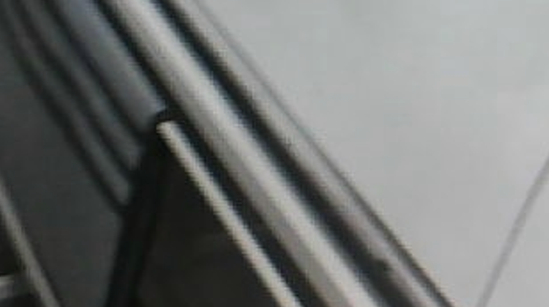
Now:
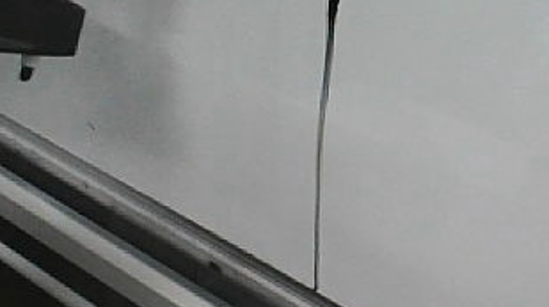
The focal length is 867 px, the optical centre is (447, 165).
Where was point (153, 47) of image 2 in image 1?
[402, 47]
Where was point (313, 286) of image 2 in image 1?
out of view
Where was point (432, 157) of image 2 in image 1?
out of view
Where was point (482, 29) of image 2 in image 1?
out of view
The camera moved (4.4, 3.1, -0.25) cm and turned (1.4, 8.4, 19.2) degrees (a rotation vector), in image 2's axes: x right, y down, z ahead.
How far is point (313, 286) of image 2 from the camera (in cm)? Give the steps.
Match in image 1: out of view, so can't triangulate
Depth ~ 42.4 cm
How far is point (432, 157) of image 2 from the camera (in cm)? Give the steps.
Match in image 1: out of view, so can't triangulate
Depth ~ 35.8 cm
